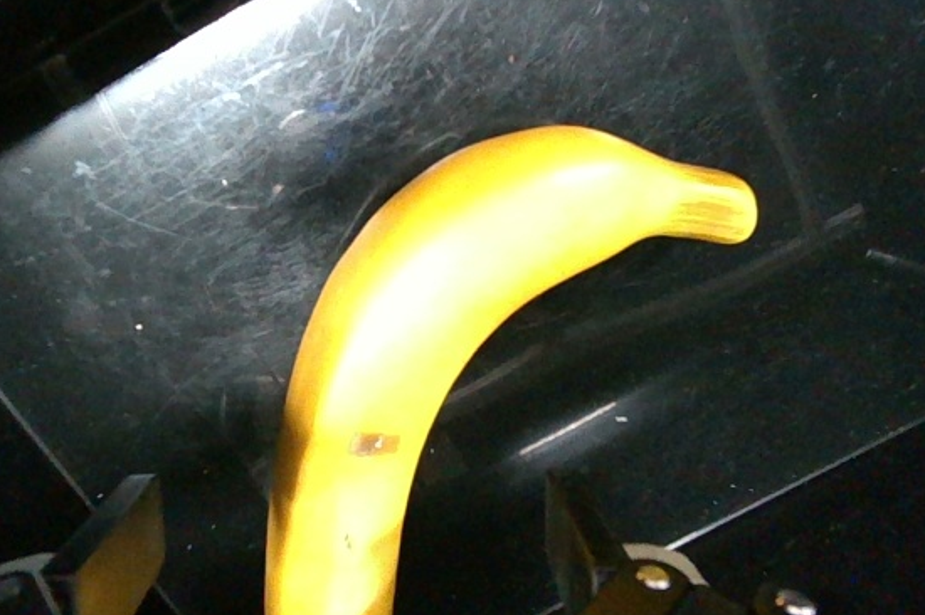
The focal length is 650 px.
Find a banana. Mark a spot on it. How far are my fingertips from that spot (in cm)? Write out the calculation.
Where the fingertips would meet: pixel (357, 487), depth ≈ 16.4 cm
Banana: pixel (461, 268), depth ≈ 14.5 cm
Forward = object depth - fingertip depth = 14.5 - 16.4 = -1.9 cm
Right of the fingertips ≈ 2.4 cm
Down from the fingertips ≈ -5.6 cm
Total distance = √(forward² + right² + down²) = √((-1.9)² + 2.4² + (-5.6)²) = 6.4 cm
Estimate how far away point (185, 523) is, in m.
0.20
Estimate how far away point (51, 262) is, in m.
0.17
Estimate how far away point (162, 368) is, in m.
0.18
